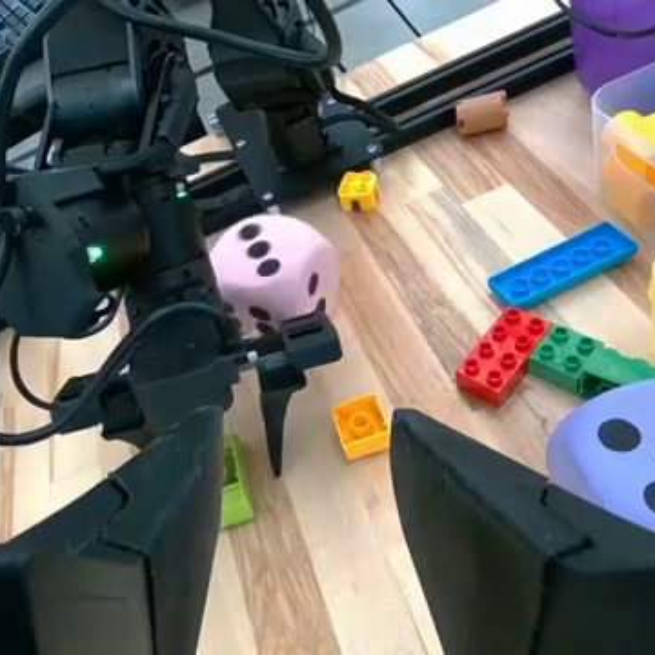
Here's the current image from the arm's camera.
The red block at (493, 370) less wide than 4.6 cm? Yes or no?
yes
What's the camera's distance to the pink die at (275, 261)? (in centimeters) Leave out the unit.
42.0
Let me know the depth of the green block at (239, 506). (in centimeters) Leave out the unit.
38.2
What is the real-world size of the red block at (493, 370) at its longest? (in centimeters) Leave out the unit.
6.6
